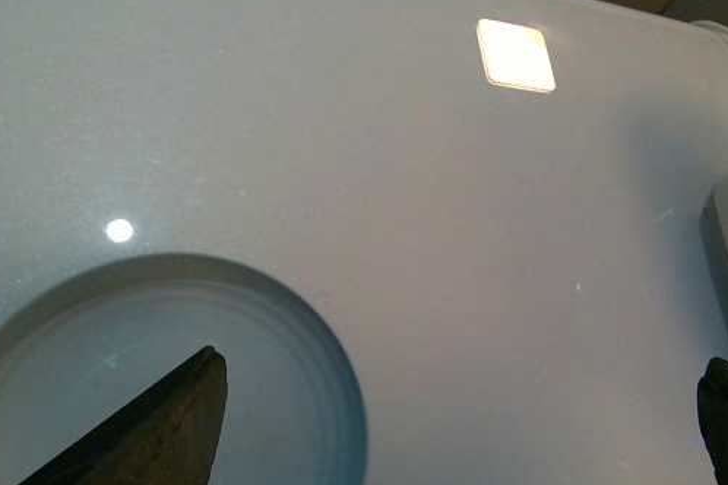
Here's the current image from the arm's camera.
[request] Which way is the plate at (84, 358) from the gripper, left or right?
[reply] left
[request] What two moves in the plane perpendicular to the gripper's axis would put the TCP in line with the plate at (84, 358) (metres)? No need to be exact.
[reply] left by 0.18 m, down by 0.13 m
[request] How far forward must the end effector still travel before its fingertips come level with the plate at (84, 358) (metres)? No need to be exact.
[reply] about 0.16 m
